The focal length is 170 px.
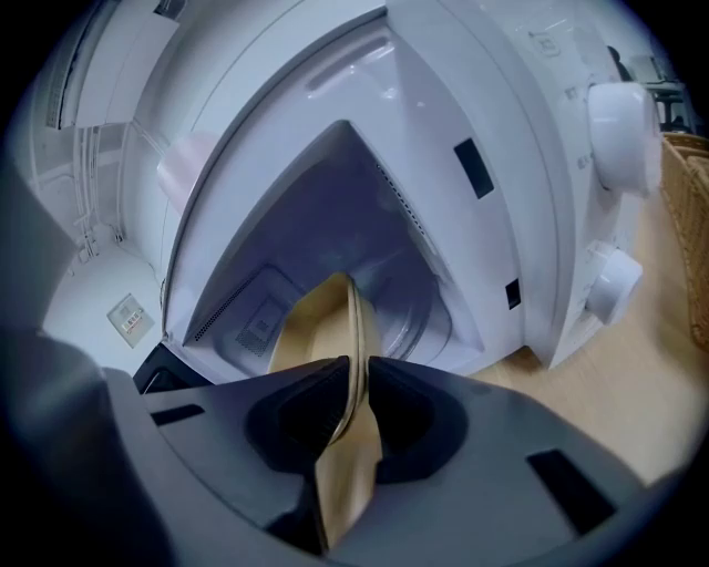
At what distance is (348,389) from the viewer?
0.10 m

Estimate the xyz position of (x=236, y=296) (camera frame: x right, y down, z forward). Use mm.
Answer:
(-225, 30, 277)

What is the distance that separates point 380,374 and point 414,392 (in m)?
0.03

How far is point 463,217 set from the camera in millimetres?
66

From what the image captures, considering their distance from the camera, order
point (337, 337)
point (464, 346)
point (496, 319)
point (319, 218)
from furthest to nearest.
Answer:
point (319, 218), point (337, 337), point (464, 346), point (496, 319)

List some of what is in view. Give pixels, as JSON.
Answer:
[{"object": "white microwave", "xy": [521, 167]}]

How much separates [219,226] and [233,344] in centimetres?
25.3

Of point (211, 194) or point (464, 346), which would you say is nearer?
point (211, 194)

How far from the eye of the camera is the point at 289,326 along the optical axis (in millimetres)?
197

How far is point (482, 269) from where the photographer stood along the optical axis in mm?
79

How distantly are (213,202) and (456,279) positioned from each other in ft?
0.43

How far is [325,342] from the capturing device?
0.571 ft

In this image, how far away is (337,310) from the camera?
0.19 metres

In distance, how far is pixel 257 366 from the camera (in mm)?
249

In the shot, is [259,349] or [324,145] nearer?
[324,145]

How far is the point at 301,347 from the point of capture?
0.19 metres

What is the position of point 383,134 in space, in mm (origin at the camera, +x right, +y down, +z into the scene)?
(11, -55, 51)

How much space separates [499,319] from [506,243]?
0.06 m
